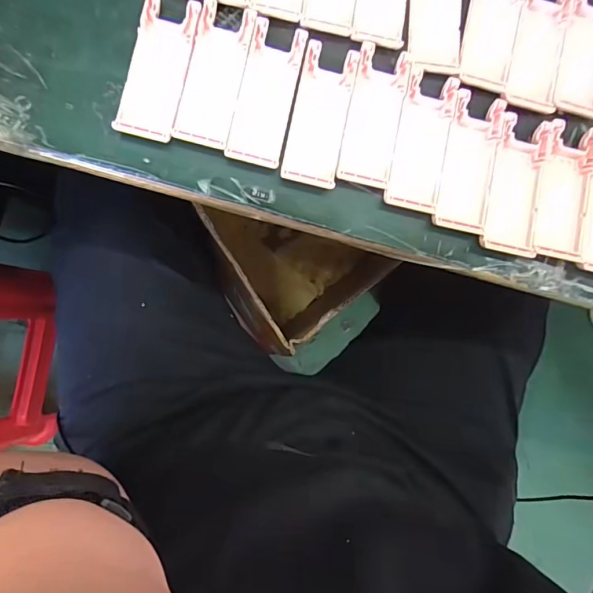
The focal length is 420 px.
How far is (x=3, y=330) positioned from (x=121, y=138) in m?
0.846

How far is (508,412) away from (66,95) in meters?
0.527

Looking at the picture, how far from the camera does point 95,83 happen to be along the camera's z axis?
0.958 feet

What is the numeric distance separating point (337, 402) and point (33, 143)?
1.096 feet

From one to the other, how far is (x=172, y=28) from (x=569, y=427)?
1062mm

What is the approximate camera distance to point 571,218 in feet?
1.157

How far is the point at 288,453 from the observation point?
0.342m

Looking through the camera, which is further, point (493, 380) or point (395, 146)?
point (493, 380)

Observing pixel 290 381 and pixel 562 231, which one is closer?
pixel 562 231

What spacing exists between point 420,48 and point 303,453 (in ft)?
1.082

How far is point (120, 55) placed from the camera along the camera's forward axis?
29.8 cm

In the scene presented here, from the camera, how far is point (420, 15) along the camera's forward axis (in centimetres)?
34.5

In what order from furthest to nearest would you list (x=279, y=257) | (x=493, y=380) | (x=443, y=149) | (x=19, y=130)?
(x=279, y=257)
(x=493, y=380)
(x=443, y=149)
(x=19, y=130)

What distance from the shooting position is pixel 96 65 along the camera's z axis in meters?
0.294

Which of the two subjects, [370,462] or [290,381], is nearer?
[370,462]

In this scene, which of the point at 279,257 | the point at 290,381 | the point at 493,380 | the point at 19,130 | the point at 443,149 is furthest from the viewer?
the point at 279,257

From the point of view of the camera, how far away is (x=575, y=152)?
35.5 centimetres

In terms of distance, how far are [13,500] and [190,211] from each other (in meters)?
0.382

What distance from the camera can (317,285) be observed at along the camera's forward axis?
0.984m

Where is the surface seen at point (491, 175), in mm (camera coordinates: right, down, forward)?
(144, -90, 342)

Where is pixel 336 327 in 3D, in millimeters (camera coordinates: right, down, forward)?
(90, 80, 1048)

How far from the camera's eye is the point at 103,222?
0.426 metres

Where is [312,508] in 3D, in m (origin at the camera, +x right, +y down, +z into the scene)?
(0.009, 0.145, 0.283)
